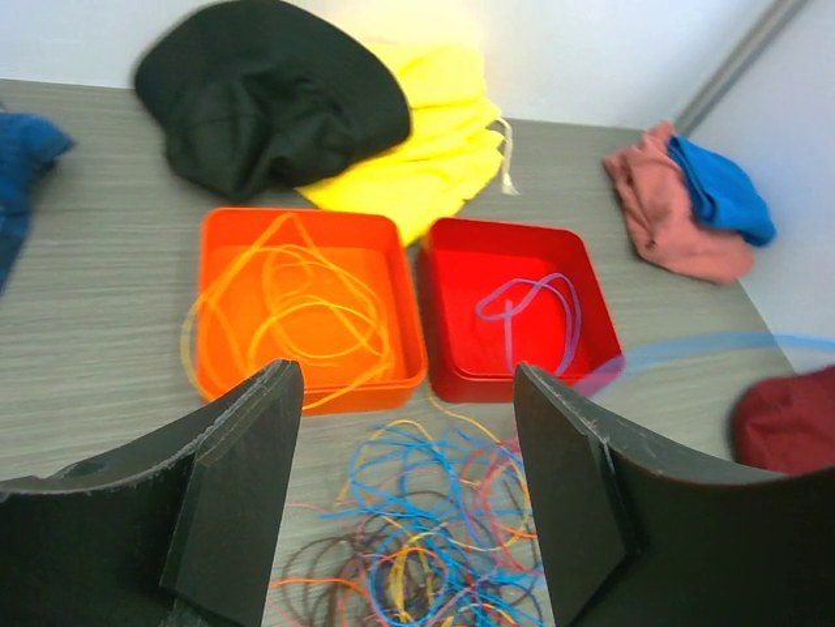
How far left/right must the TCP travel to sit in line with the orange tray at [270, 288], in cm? 13.7 cm to the left, more or less.
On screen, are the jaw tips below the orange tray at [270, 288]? Yes.
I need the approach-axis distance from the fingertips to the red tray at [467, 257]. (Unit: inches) That'd be 13.5 in.
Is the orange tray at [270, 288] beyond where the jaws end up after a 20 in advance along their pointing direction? no
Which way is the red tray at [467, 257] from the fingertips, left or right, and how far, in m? Approximately 0.062 m to the right.
